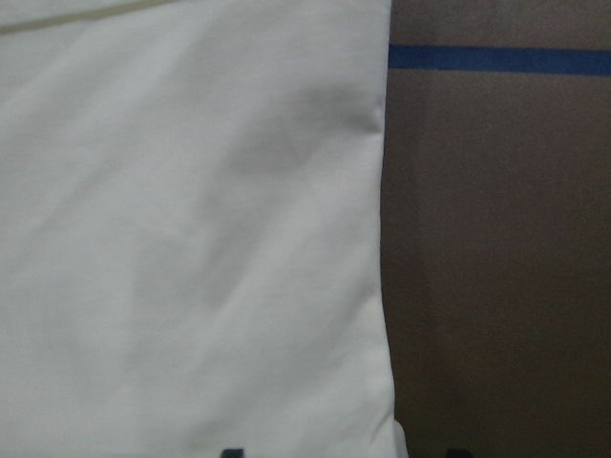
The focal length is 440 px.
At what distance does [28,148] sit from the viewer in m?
0.208

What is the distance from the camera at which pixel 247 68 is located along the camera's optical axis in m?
0.187

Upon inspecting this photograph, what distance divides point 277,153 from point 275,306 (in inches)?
2.52

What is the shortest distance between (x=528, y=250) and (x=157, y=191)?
0.155 metres

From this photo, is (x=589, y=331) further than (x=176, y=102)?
No

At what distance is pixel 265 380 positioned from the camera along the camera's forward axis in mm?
179

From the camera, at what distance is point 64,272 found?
199 mm

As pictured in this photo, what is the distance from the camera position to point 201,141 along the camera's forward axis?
19.0 centimetres

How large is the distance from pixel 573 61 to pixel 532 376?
0.123 m

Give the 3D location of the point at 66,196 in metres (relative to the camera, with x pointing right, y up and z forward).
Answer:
(-0.110, 0.014, 0.202)

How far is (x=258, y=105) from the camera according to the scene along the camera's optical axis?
185 millimetres

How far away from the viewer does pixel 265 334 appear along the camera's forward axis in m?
0.180

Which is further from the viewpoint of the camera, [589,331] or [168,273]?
[168,273]

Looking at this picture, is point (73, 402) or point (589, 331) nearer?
point (589, 331)

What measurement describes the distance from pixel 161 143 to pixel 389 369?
13.6cm

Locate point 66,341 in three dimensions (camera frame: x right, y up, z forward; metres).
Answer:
(-0.107, -0.051, 0.197)

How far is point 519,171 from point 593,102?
38mm

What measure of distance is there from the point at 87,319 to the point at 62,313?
0.013 m

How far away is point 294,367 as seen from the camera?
0.584ft

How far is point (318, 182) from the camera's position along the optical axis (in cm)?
18.3

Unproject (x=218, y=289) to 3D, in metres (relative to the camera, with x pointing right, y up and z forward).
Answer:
(-0.037, -0.026, 0.187)
